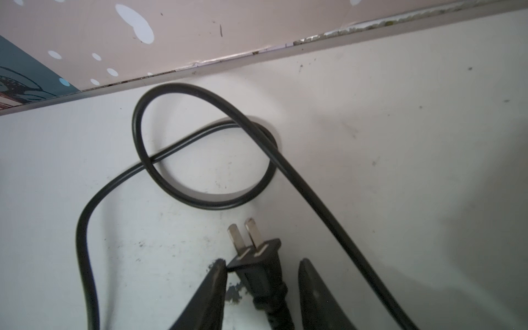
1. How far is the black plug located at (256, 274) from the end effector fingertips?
0.011 m.
